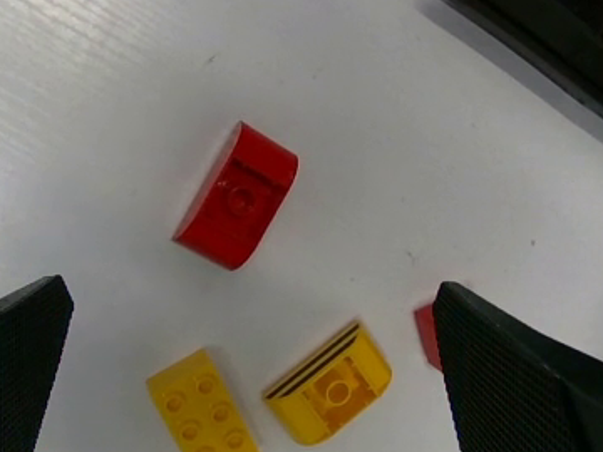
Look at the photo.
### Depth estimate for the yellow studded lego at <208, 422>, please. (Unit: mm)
302 millimetres

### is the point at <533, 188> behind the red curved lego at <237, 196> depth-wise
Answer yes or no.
yes

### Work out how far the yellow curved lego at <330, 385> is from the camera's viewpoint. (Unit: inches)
12.6 inches

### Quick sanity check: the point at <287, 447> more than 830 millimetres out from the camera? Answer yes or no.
no

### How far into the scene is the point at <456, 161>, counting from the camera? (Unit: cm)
34.4 centimetres

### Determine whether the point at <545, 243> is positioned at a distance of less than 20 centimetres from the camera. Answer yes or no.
no

